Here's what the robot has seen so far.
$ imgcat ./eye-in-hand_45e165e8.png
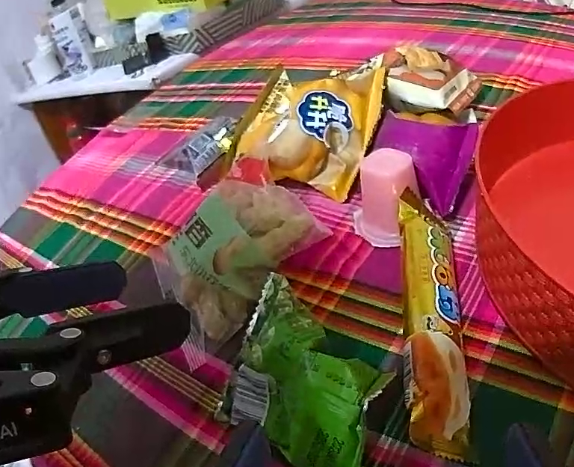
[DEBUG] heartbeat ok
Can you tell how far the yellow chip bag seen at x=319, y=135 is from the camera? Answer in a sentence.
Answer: That's 28.0 cm.
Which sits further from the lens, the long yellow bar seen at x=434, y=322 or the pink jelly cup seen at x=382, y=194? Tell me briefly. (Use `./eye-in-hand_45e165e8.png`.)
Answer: Farther: the pink jelly cup
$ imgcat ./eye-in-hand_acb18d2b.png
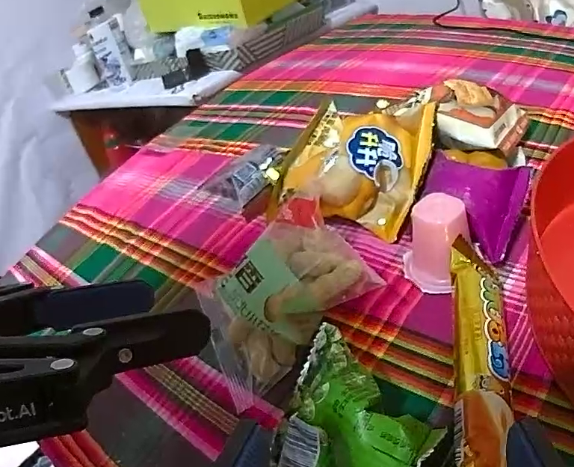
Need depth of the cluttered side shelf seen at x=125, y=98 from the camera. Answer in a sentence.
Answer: The camera is 81.5 cm from the cluttered side shelf seen at x=125, y=98.
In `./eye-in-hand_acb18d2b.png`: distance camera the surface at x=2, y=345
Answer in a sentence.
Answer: It's 12.2 cm away.
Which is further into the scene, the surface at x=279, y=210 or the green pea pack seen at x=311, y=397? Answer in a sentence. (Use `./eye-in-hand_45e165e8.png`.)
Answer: The surface at x=279, y=210 lies farther out.
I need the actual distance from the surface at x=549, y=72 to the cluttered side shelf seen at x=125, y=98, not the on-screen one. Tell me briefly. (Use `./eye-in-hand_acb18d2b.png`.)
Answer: Approximately 70.9 cm.
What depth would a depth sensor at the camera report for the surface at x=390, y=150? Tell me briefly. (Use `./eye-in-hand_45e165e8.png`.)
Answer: 23.8 cm.
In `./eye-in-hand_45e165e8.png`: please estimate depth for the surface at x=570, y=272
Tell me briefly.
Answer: Approximately 18.6 cm.
